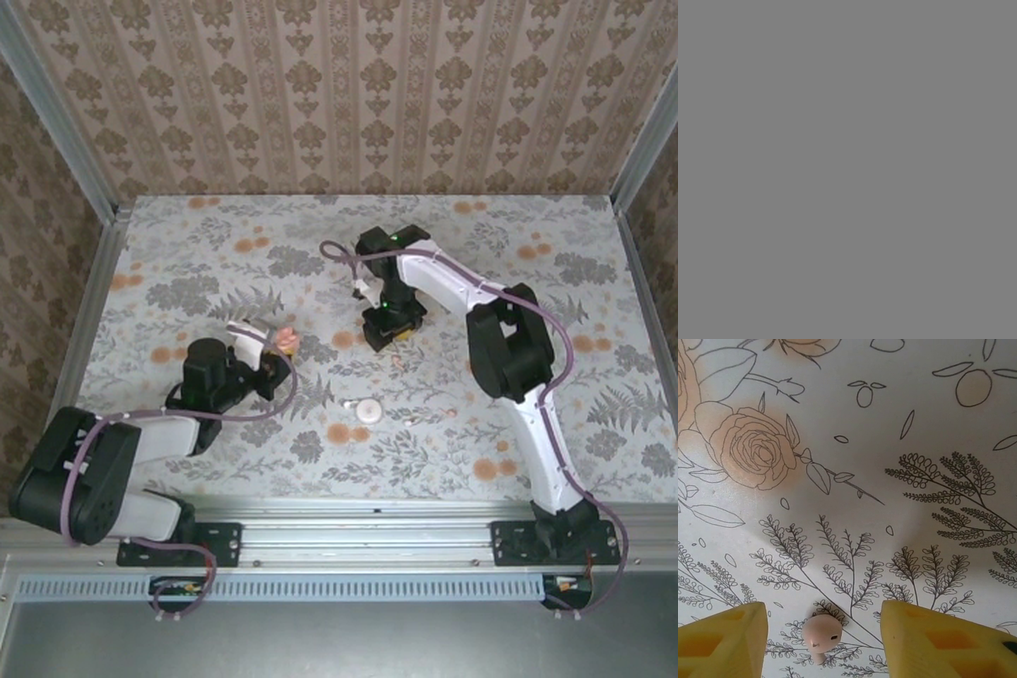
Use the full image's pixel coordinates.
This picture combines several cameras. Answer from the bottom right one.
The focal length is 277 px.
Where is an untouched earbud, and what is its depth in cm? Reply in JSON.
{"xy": [820, 634], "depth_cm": 11.6}
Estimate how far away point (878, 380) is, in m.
0.074
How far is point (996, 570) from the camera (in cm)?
9.8
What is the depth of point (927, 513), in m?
0.091
